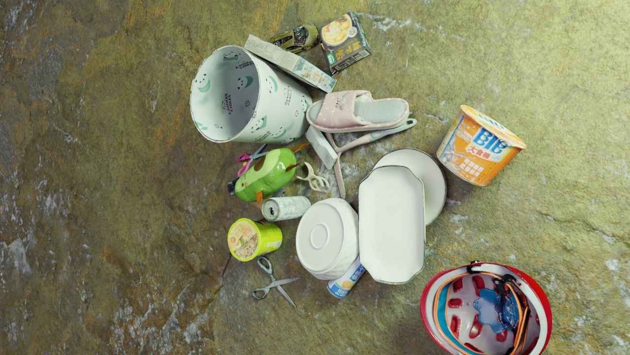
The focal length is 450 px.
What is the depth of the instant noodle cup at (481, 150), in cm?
91.6
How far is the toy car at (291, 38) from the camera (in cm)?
124.5
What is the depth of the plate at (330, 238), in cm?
112.3
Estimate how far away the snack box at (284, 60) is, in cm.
115.4
